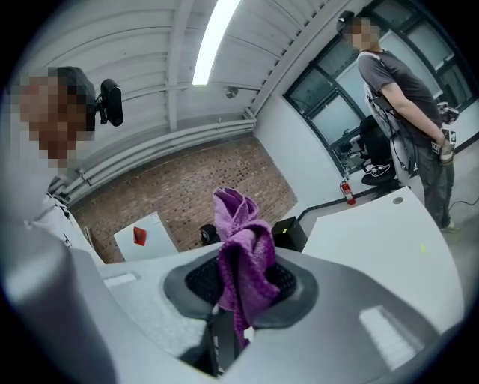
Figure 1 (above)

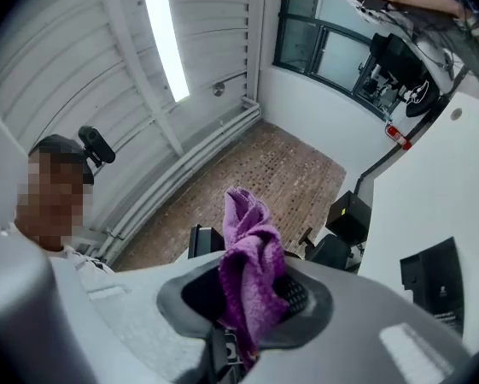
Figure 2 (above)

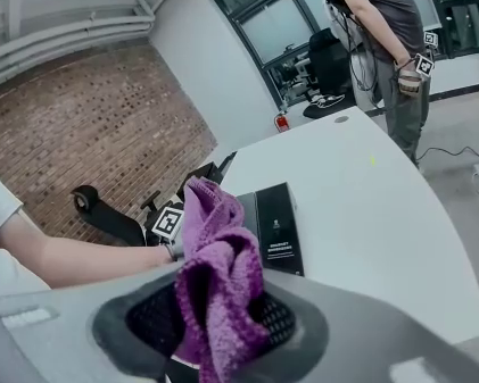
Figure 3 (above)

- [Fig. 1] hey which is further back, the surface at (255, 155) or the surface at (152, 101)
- The surface at (255, 155).
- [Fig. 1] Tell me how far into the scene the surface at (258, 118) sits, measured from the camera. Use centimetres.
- 247 cm.
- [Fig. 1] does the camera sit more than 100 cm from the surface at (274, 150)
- Yes.
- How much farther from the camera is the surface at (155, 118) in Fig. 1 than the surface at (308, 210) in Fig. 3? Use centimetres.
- 92 cm.
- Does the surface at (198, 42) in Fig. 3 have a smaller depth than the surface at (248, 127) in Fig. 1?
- Yes.
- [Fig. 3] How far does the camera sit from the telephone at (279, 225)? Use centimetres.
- 31 cm.
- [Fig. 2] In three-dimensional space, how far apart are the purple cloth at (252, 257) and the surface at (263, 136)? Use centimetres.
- 267 cm.
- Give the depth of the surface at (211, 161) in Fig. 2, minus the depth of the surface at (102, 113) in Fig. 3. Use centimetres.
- 85 cm.
